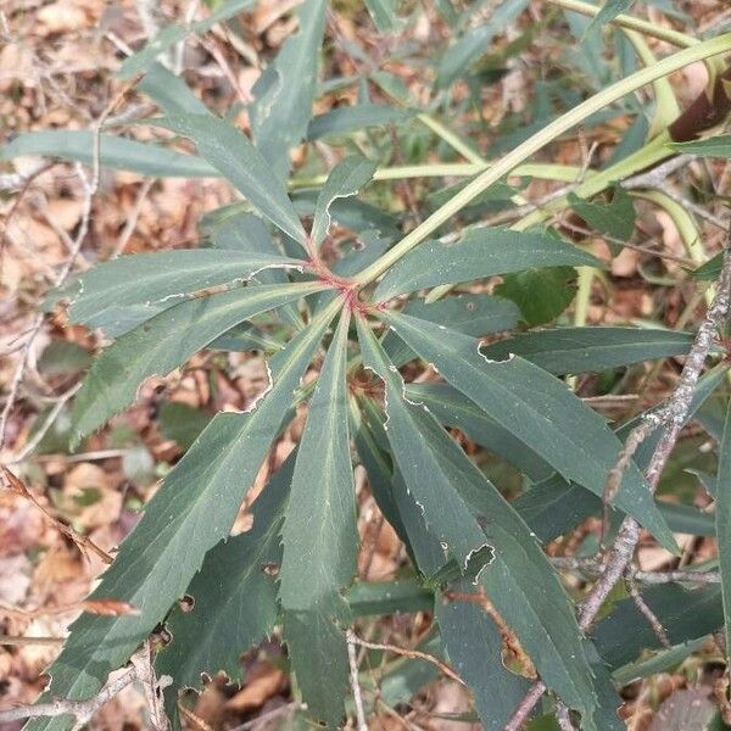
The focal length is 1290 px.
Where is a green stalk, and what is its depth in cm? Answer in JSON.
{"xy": [456, 173], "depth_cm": 51.6}
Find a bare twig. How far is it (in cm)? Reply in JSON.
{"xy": [637, 573], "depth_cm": 37.6}
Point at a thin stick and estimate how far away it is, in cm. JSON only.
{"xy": [407, 654], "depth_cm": 44.5}
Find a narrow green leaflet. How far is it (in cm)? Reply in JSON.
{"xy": [319, 541], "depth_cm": 36.7}
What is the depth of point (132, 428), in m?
0.676
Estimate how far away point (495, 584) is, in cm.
36.2
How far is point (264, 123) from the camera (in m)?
0.492
